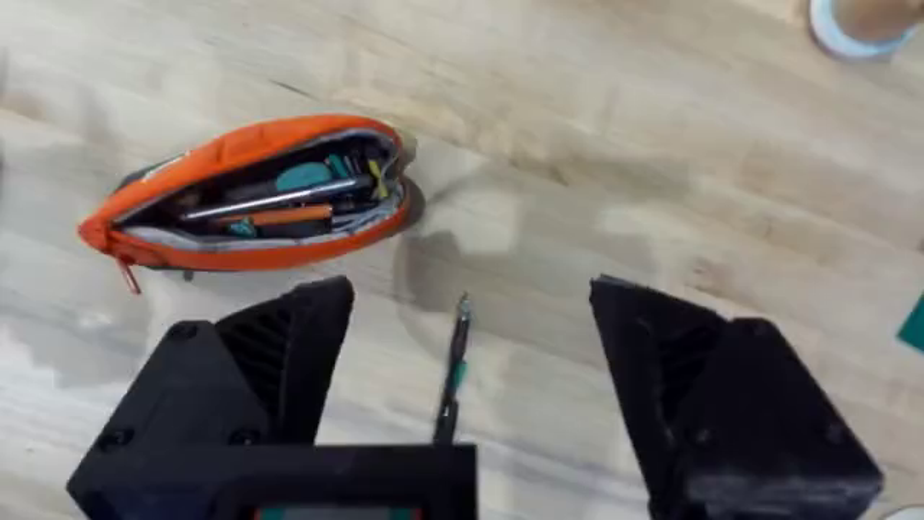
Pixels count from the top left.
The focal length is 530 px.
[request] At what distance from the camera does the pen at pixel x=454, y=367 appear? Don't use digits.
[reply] four hundred thirty-eight millimetres
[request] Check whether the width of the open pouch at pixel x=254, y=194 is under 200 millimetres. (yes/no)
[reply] yes
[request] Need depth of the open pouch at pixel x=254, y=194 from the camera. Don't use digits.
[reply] three hundred ninety-three millimetres
